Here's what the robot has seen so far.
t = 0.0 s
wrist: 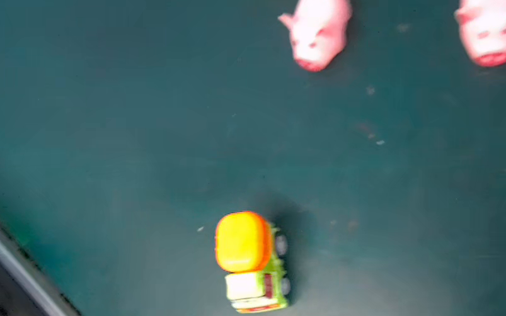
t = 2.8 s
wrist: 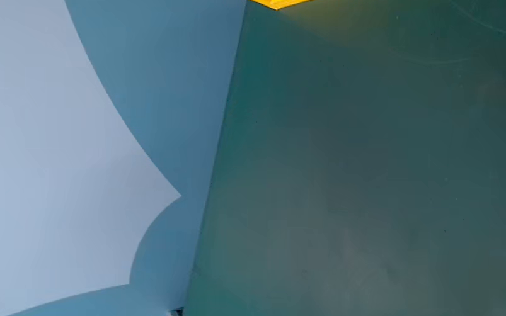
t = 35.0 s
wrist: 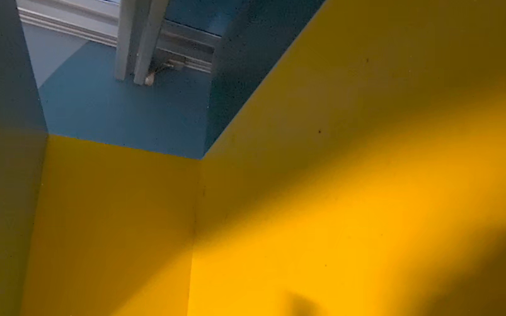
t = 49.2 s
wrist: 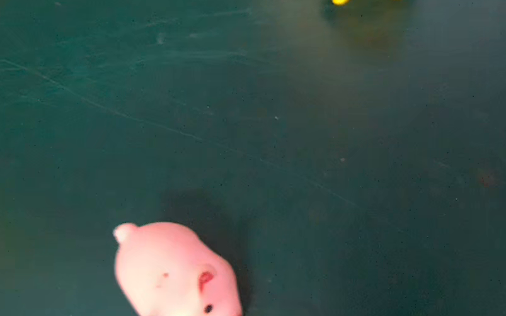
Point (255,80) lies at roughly 7.3 inches from the camera.
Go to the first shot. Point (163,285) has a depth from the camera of 11.4 inches.
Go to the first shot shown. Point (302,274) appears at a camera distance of 9.4 inches.
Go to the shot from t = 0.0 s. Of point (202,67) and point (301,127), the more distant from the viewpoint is point (202,67).
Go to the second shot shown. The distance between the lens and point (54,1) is 19.2 inches.
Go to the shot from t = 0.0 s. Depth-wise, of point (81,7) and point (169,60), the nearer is point (169,60).
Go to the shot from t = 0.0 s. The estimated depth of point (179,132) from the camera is 12.6 inches.
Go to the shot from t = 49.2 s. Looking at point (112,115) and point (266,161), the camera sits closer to point (266,161).
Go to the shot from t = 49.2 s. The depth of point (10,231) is 8.3 inches.
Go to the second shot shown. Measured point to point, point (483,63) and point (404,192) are 3.1 inches apart.
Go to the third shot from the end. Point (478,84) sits 8.0 inches from the camera.
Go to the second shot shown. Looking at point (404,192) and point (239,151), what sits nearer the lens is point (404,192).
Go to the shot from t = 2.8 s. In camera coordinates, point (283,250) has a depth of 14.0 inches.
